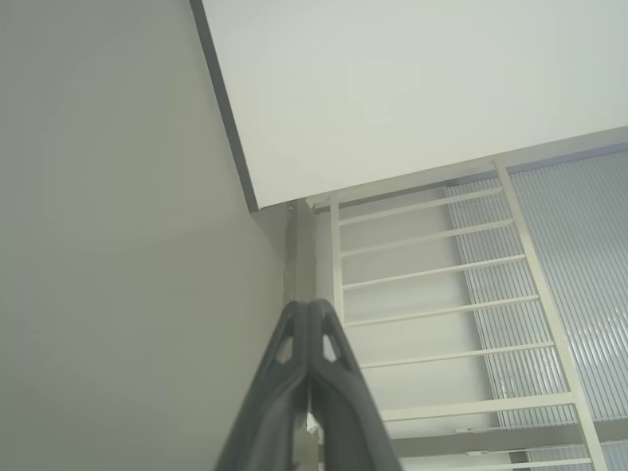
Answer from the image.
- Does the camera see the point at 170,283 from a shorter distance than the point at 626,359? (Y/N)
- Y
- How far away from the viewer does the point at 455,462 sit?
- about 110.9 cm
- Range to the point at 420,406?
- about 121.8 cm
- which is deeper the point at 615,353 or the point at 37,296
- the point at 615,353
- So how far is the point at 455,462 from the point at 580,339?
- about 53.8 cm
